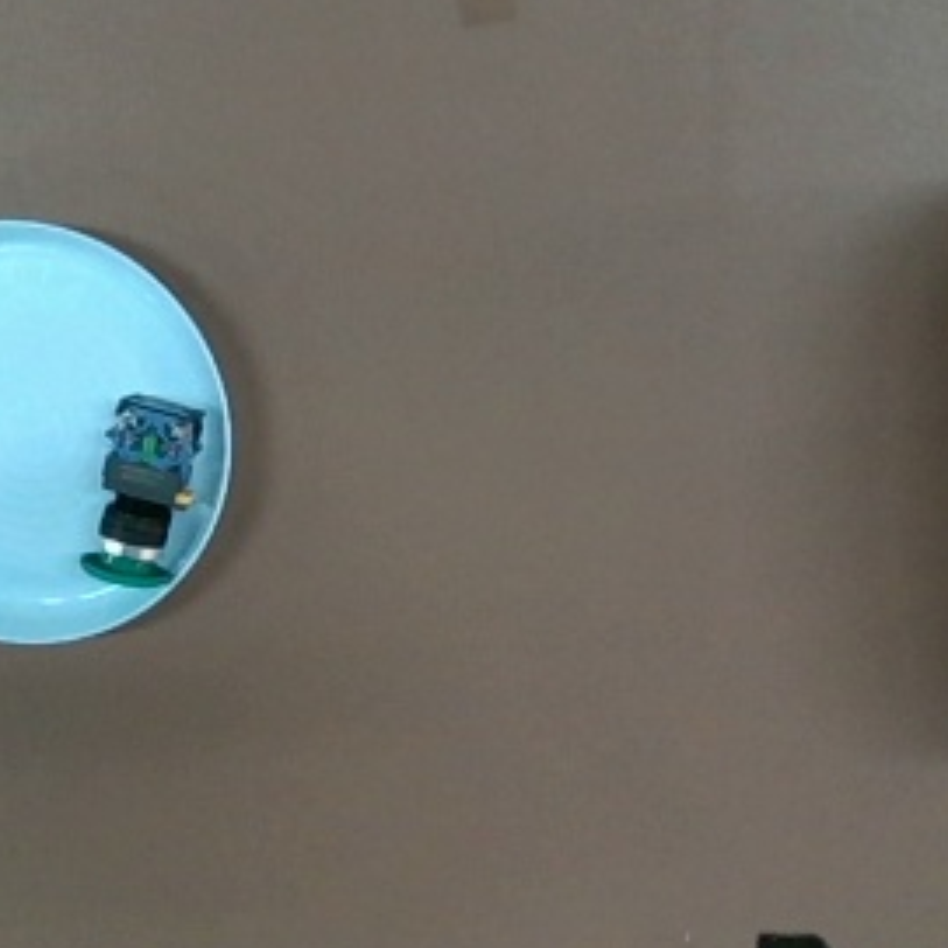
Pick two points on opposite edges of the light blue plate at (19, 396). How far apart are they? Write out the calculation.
Real size ≈ 18.3 cm
Edge pixels: (19, 222), (19, 641)
Apparent size = 641 - 222 = 419 px
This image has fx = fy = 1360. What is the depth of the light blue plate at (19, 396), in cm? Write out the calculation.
Distance from the camera = focal length × real size / apparent size = 1360 × 18.3 / 419 = 59.4 cm
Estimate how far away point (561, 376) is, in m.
0.58
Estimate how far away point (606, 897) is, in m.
0.62
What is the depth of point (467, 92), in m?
0.57
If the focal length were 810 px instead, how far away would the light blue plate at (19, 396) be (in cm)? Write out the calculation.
Distance from the camera = focal length × real size / apparent size = 810 × 18.3 / 419 = 35.4 cm
